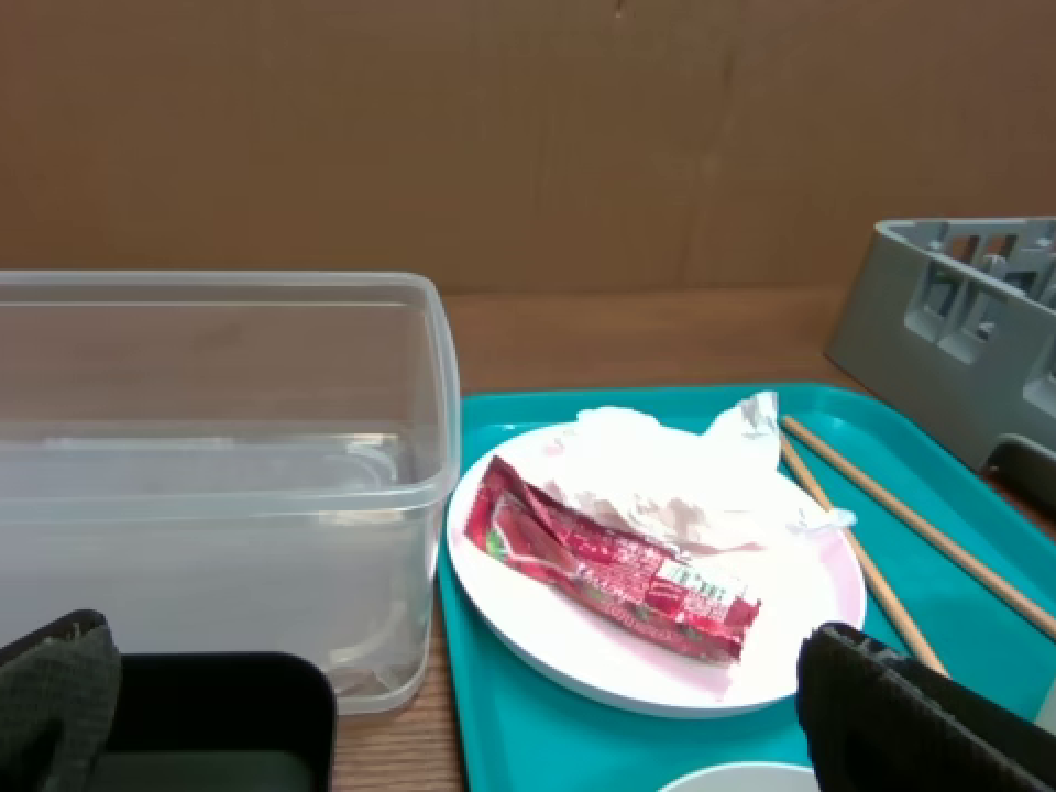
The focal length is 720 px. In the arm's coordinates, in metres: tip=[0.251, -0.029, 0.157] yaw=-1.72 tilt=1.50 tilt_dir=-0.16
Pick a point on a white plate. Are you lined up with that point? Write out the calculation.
White plate: pixel (584, 652)
Where the gripper would land if it went straight down: below the image
Error right in the image ≈ 0.060 m
Error up in the image ≈ 0.136 m
Image right, in the arm's axes = (cos(yaw), sin(yaw)) = (cos(-1.72), sin(-1.72)) = (-0.149, -0.989)
Image up, in the arm's axes = (-sin(yaw), cos(yaw)) = (0.989, -0.149)
Move = error right × image right + error up × image up = 0.060 × (-0.149, -0.989) + 0.136 × (0.989, -0.149) = (0.126, -0.080) m
Target = tip + move = (0.251, -0.029) + (0.126, -0.080) = (0.377, -0.109) m
Length of the move = √(0.126² + (-0.080)²) = 0.149 m
Lined up (within 0.02 m)? 0.149 ≥ 0.02, so no
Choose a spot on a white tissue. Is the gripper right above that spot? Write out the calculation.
White tissue: pixel (687, 487)
Where the gripper would land if it went straight down: below the image
Error right in the image ≈ 0.122 m
Error up in the image ≈ 0.223 m
Image right, in the arm's axes = (cos(yaw), sin(yaw)) = (cos(-1.72), sin(-1.72)) = (-0.149, -0.989)
Image up, in the arm's axes = (-sin(yaw), cos(yaw)) = (0.989, -0.149)
Move = error right × image right + error up × image up = 0.122 × (-0.149, -0.989) + 0.223 × (0.989, -0.149) = (0.202, -0.154) m
Target = tip + move = (0.251, -0.029) + (0.202, -0.154) = (0.453, -0.183) m
Length of the move = √(0.202² + (-0.154)²) = 0.254 m
Lined up (within 0.02 m)? 0.254 ≥ 0.02, so no
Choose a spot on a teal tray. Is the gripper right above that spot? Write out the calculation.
Teal tray: pixel (551, 740)
Where the gripper would land if it went straight down: below the image
Error right in the image ≈ 0.044 m
Error up in the image ≈ 0.100 m
Image right, in the arm's axes = (cos(yaw), sin(yaw)) = (cos(-1.72), sin(-1.72)) = (-0.149, -0.989)
Image up, in the arm's axes = (-sin(yaw), cos(yaw)) = (0.989, -0.149)
Move = error right × image right + error up × image up = 0.044 × (-0.149, -0.989) + 0.100 × (0.989, -0.149) = (0.092, -0.058) m
Target = tip + move = (0.251, -0.029) + (0.092, -0.058) = (0.343, -0.087) m
Length of the move = √(0.092² + (-0.058)²) = 0.109 m
Lined up (within 0.02 m)? 0.109 ≥ 0.02, so no
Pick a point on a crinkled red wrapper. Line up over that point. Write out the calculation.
Crinkled red wrapper: pixel (683, 603)
Where the gripper would land if it went straight down: below the image
Error right in the image ≈ 0.104 m
Error up in the image ≈ 0.154 m
Image right, in the arm's axes = (cos(yaw), sin(yaw)) = (cos(-1.72), sin(-1.72)) = (-0.149, -0.989)
Image up, in the arm's axes = (-sin(yaw), cos(yaw)) = (0.989, -0.149)
Move = error right × image right + error up × image up = 0.104 × (-0.149, -0.989) + 0.154 × (0.989, -0.149) = (0.137, -0.126) m
Target = tip + move = (0.251, -0.029) + (0.137, -0.126) = (0.388, -0.155) m
Length of the move = √(0.137² + (-0.126)²) = 0.186 m
Lined up before moving (within 0.02 m)? 0.186 ≥ 0.02, so no
